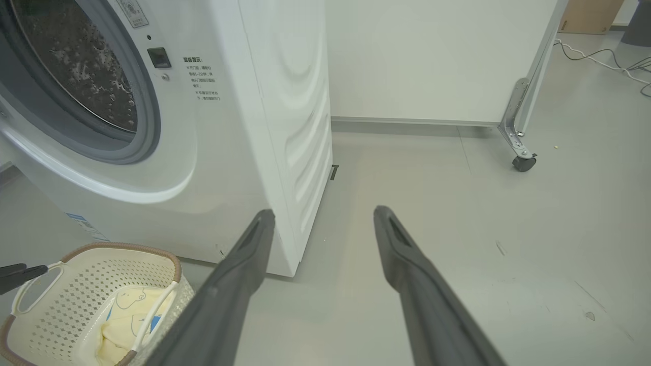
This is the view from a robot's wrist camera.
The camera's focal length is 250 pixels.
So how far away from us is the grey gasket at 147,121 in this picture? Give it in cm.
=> about 35.0 centimetres
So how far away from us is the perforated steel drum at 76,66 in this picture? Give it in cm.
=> about 44.5 centimetres
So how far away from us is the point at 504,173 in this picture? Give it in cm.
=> about 79.1 centimetres
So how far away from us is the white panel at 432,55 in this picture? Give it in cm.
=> about 77.5 centimetres
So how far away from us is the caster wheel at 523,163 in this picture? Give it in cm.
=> about 77.5 centimetres
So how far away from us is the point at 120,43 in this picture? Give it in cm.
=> about 27.7 centimetres
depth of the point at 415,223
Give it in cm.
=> about 66.8 centimetres
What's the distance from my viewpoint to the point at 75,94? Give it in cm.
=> about 46.6 centimetres
